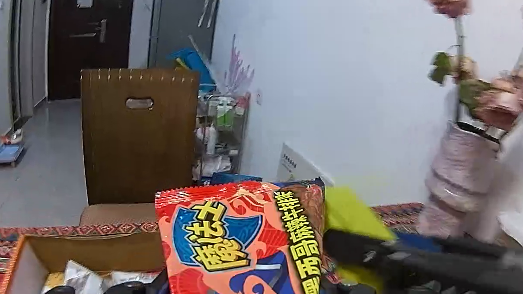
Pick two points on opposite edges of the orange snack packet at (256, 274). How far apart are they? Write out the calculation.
Physical size ≈ 5.5 cm
Edges: (168, 280), (321, 270)
Apparent size = √((321 − 168)² + (280 − 270)²) = 153 px
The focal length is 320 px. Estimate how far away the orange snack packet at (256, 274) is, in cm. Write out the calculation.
Distance from the camera = focal length × physical size / apparent size = 320 × 5.5 / 153 = 11.5 cm
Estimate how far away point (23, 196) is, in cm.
179.8
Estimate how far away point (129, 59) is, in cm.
403.3
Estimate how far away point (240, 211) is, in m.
0.13
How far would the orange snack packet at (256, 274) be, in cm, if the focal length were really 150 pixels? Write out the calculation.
Distance from the camera = focal length × physical size / apparent size = 150 × 5.5 / 153 = 5.4 cm
